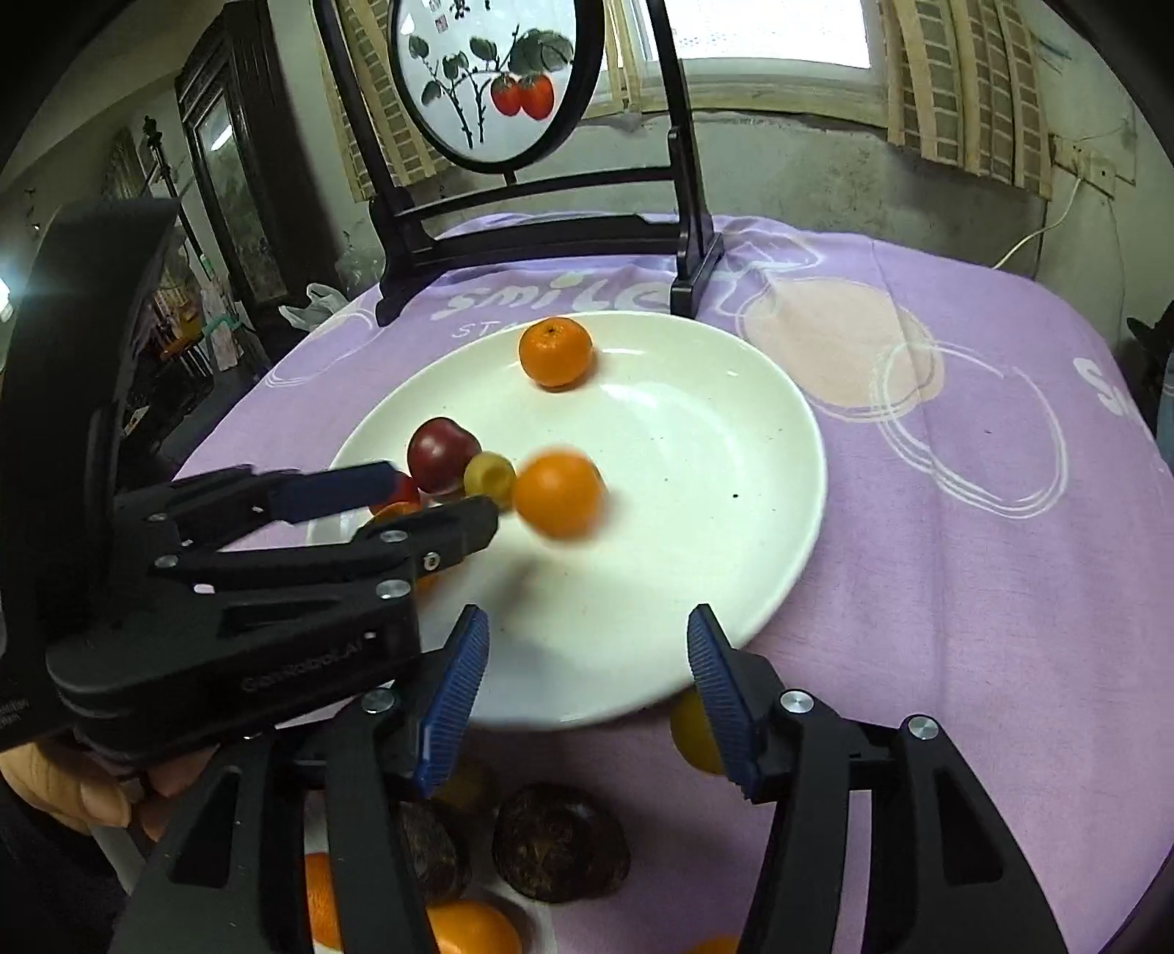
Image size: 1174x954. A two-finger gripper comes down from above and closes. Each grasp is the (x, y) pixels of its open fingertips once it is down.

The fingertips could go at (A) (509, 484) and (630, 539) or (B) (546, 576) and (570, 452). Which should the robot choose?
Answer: B

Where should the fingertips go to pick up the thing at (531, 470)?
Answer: [[509, 556], [594, 454]]

